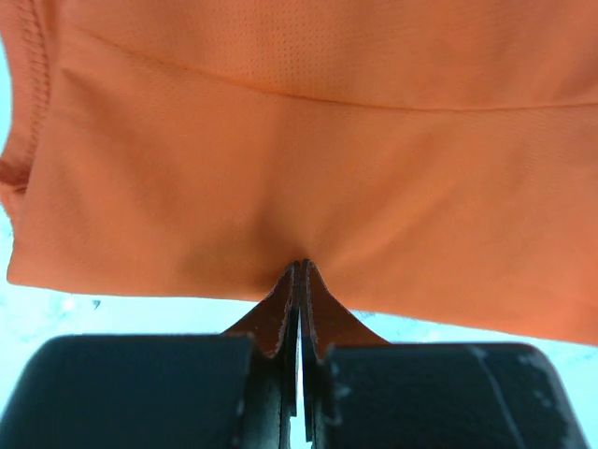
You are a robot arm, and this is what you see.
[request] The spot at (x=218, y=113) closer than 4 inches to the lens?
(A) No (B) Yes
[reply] (A)
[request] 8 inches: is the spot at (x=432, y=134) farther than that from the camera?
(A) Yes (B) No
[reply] (B)
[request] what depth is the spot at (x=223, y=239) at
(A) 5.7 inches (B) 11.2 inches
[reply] (A)
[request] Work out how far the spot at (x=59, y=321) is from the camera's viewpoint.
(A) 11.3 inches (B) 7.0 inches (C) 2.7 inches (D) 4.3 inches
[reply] (B)
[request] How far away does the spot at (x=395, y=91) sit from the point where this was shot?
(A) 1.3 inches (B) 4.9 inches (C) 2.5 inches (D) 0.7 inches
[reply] (B)
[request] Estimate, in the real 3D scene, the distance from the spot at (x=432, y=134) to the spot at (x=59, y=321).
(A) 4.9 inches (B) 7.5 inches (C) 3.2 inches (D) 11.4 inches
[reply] (B)
